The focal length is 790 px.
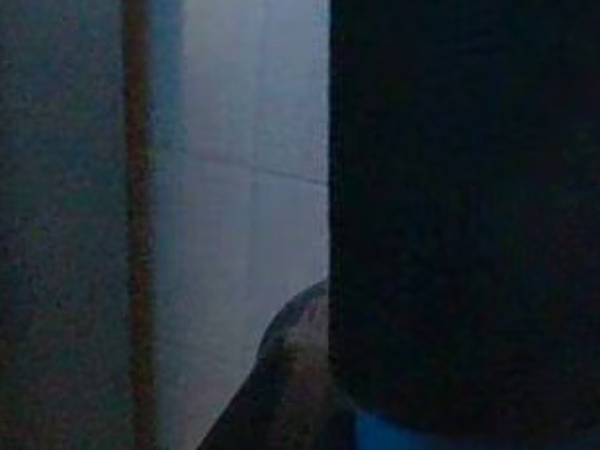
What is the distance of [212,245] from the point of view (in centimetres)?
87.7

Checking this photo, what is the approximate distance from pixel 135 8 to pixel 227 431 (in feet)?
2.571

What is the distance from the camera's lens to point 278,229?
2.703 ft

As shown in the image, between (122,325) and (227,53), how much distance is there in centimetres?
30.4

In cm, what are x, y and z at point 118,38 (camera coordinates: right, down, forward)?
(-16.9, -17.5, 78.0)

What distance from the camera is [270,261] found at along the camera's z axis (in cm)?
84.0

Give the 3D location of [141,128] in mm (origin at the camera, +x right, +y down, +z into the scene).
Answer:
(-161, -98, 846)

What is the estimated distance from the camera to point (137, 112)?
2.739 feet

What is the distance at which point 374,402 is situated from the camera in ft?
0.194

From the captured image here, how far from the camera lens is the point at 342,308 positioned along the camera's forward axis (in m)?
0.059

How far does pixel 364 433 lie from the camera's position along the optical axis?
6.1 centimetres

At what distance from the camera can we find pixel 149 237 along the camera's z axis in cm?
89.8

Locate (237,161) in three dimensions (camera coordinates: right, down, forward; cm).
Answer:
(-6.3, -6.4, 83.0)

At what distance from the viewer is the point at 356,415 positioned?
6.2cm

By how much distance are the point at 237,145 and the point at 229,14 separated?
4.99 inches
